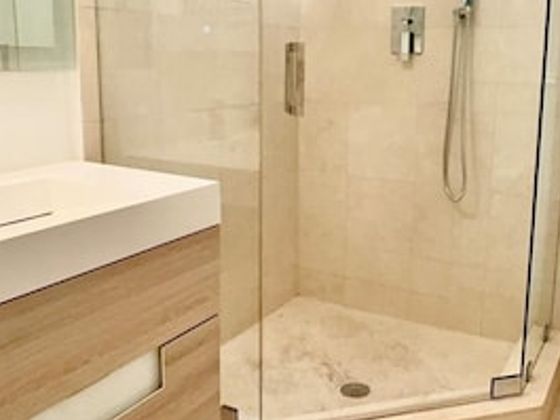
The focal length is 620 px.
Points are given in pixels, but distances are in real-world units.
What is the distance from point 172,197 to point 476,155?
1.30 meters

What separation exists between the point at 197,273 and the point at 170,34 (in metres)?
0.82

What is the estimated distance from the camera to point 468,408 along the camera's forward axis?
1773 mm

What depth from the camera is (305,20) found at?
7.66ft

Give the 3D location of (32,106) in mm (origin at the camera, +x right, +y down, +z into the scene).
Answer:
(-615, -265, 1592)

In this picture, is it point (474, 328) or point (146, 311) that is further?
point (474, 328)

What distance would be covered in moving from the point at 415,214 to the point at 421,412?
819mm

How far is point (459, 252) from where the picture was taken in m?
2.30

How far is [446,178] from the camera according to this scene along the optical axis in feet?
7.44

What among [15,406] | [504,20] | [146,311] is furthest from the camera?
[504,20]

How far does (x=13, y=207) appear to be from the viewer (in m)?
1.43

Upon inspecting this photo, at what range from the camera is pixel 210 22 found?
77.0 inches

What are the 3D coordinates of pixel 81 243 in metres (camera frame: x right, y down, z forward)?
(-0.34, 0.06, 1.13)

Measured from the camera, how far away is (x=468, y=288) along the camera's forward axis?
231 cm

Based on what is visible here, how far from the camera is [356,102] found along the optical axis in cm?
236

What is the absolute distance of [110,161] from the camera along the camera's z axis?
5.88 ft

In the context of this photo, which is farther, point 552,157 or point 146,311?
point 552,157

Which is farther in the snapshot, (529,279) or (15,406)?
(529,279)

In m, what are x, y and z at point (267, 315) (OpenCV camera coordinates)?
(-0.04, 0.40, 2.43)

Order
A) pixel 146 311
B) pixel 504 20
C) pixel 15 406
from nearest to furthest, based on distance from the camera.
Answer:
pixel 15 406 < pixel 146 311 < pixel 504 20

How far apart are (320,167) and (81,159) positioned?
3.37 feet

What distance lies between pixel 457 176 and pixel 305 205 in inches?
25.0

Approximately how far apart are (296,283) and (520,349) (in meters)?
0.95
